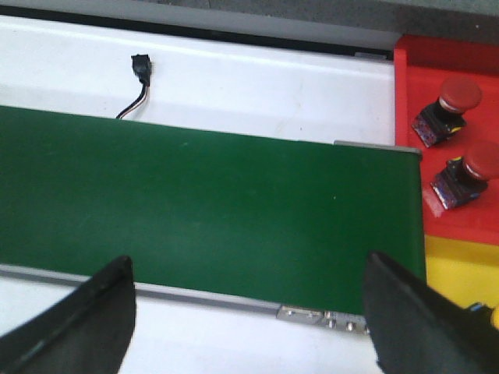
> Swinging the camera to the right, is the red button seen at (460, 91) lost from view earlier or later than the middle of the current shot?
later
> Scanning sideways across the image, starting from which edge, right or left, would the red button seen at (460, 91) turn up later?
left
